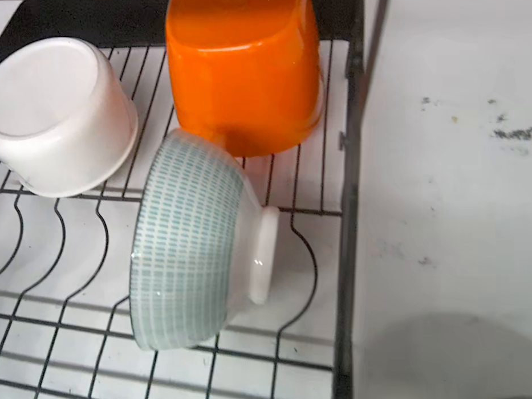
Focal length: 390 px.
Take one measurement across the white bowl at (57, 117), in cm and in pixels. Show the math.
Physical size ≈ 11.1 cm
Opposite edges: (17, 51), (93, 186)
Size in the image = √((93 - 17)² + (186 - 51)²) = 155 px
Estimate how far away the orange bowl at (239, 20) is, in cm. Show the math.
Physical size ≈ 9.1 cm
Opposite edges: (169, 62), (318, 46)
Size in the image = √((318 - 169)² + (62 - 46)²) = 150 px
Depth = focal length × physical size / size in the image = 390 × 9.1 / 150 = 23.7 cm
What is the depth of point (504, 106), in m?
0.282
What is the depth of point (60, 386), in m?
0.249
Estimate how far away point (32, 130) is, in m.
0.253
